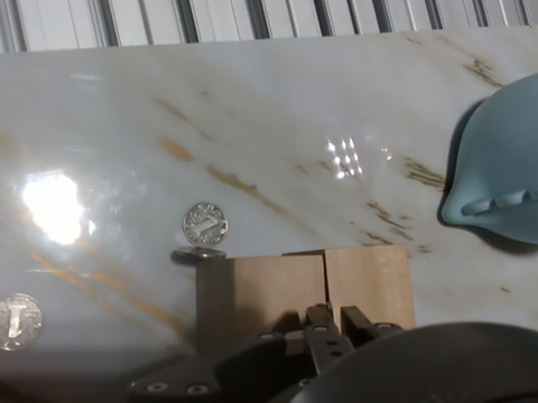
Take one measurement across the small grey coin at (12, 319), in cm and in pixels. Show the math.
True span ≈ 2.4 cm
Opposite edges: (2, 300), (26, 347)
Span in the image = sqrt((26 - 2)^2 + (347 - 300)^2) = 53 px
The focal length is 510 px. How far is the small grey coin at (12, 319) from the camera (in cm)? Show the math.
Distance = focal length * true span / span in the image = 510 * 2.4 / 53 = 23.1 cm
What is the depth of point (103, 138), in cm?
25.6
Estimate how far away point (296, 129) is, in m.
0.300
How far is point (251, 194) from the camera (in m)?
0.283
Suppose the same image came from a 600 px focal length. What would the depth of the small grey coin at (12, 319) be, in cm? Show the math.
Distance = focal length * true span / span in the image = 600 * 2.4 / 53 = 27.2 cm
